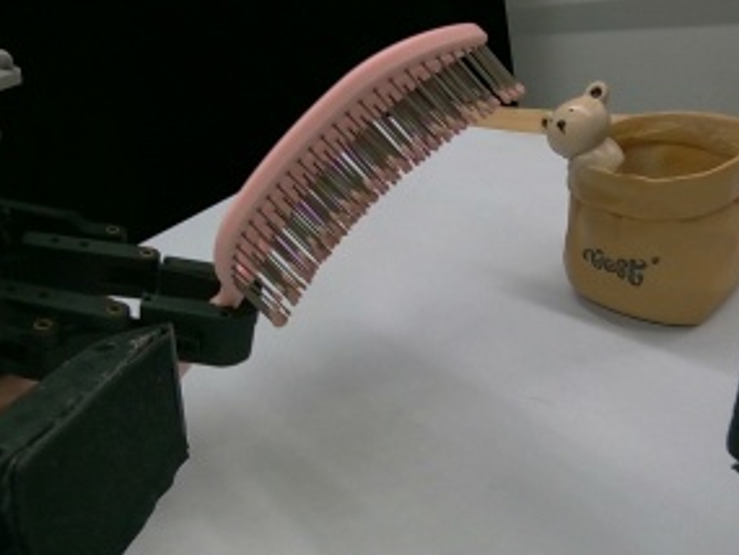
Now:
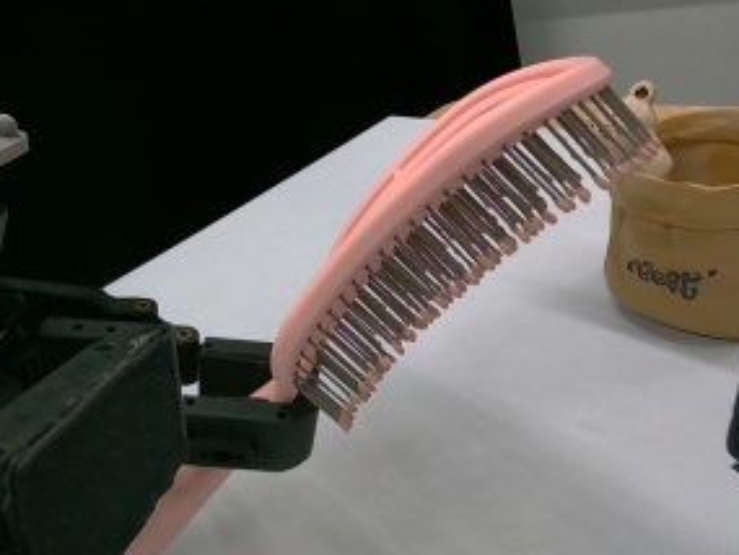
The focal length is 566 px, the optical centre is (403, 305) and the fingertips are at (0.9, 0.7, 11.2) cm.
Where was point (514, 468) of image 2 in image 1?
[466, 431]
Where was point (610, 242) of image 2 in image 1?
[568, 233]
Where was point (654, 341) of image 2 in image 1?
[605, 325]
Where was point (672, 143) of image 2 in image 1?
[628, 143]
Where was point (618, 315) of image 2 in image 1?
[575, 302]
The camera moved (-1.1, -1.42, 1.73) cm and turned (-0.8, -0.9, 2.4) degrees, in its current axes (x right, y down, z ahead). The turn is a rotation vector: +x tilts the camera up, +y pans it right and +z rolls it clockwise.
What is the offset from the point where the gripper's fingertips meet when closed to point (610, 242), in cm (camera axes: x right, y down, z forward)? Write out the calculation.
In image 1: (568, 233)
Lens distortion: small
With the camera's turn undone = (568, 233) rotated by (0.8, 0.9, -2.4) degrees = (575, 218)
Disparity in x = 575 − 610 = -35 px
Pixels from centre = 575 − 403 = 172 px
Depth = (focal length × move right − pixels from centre × move ahead) ÷ disparity = (566 × (-1.1) − 172 × 1.73) ÷ (-35) = (-622.6 − 297.56) ÷ (-35) = -920.16 ÷ (-35) = 26.3 cm
Right of the camera = (x − centre x) × depth ÷ focal length = (610 − 403) × 26.3 ÷ 566 = 9.6 cm
Down from the camera = (y − centre y) × depth ÷ focal length = (242 − 305) × 26.3 ÷ 566 = -2.9 cm
From the fingertips = (right, down, depth) − fingertips = (9.6, -2.9, 26.3) − (0.9, 0.7, 11.2) = (8.7, -3.6, 15.1) cm
Would closing now pinch that exact spot? no
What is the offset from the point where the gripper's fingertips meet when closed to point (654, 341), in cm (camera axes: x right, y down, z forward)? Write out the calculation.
In image 1: (605, 325)
Lens distortion: small
With the camera's turn undone = (605, 325) rotated by (0.8, 0.9, -2.4) degrees = (616, 308)
Disparity in x = 616 − 654 = -38 px
Pixels from centre = 616 − 403 = 213 px
Depth = (focal length × move right − pixels from centre × move ahead) ÷ disparity = (566 × (-1.1) − 213 × 1.73) ÷ (-38) = (-622.6 − 368.49) ÷ (-38) = -991.09 ÷ (-38) = 26.1 cm
Right of the camera = (x − centre x) × depth ÷ focal length = (654 − 403) × 26.1 ÷ 566 = 11.6 cm
Down from the camera = (y − centre y) × depth ÷ focal length = (341 − 305) × 26.1 ÷ 566 = 1.7 cm
From the fingertips = (right, down, depth) − fingertips = (11.6, 1.7, 26.1) − (0.9, 0.7, 11.2) = (10.7, 1.0, 14.9) cm
Would closing now pinch that exact spot? no
